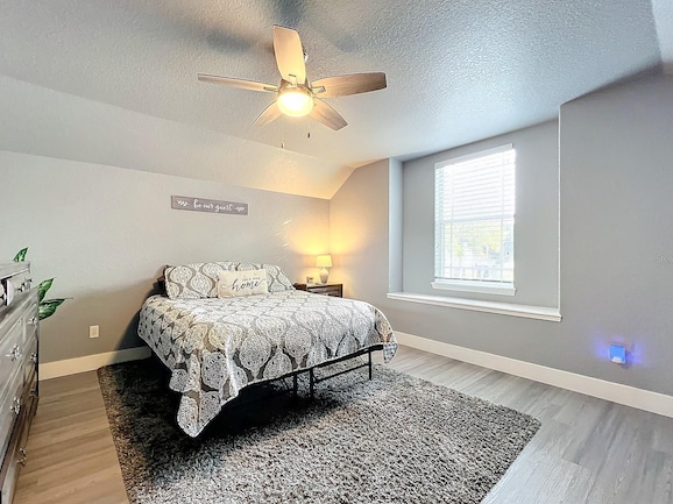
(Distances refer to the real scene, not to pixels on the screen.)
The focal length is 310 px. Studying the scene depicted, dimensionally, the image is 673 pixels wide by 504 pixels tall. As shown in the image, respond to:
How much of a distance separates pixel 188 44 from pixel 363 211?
3041 mm

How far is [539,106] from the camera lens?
110 inches

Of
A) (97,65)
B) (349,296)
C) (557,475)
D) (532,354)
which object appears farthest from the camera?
(349,296)

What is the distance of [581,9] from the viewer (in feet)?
5.52

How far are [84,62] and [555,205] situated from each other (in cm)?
396

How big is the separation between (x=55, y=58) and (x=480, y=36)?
8.52ft

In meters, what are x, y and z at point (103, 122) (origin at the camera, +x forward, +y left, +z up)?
(2.69, 2.06, 1.13)

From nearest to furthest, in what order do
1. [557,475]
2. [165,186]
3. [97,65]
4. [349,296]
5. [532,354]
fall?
[557,475] → [97,65] → [532,354] → [165,186] → [349,296]

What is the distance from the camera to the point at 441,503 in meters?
1.42

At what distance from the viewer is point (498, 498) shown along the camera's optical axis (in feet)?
4.79

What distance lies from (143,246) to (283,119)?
6.65ft

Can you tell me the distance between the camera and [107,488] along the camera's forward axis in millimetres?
1469

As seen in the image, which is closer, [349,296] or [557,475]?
[557,475]

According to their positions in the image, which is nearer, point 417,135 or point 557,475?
point 557,475

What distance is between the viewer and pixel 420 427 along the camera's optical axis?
2023 millimetres

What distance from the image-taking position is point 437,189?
160 inches

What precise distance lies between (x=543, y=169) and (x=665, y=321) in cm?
162

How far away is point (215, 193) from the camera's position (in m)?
3.85

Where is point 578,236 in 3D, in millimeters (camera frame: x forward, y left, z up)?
(2695, -2038, 125)

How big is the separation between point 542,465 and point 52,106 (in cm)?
416

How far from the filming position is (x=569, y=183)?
9.00 feet

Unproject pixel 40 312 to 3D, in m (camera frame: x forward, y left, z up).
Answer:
(2.54, 2.51, -0.51)

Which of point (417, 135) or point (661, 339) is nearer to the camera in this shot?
point (661, 339)
